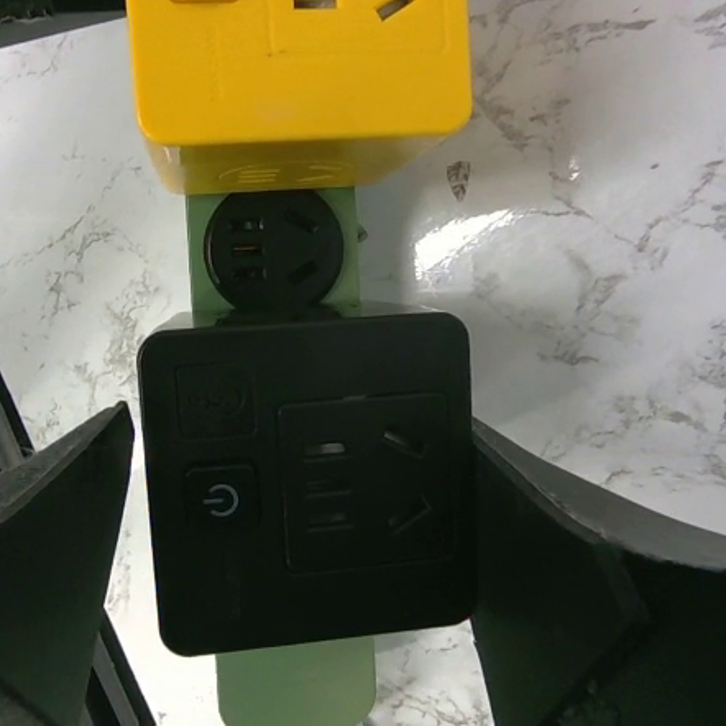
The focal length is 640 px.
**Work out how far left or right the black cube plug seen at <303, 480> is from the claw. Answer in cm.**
right 0.4 centimetres

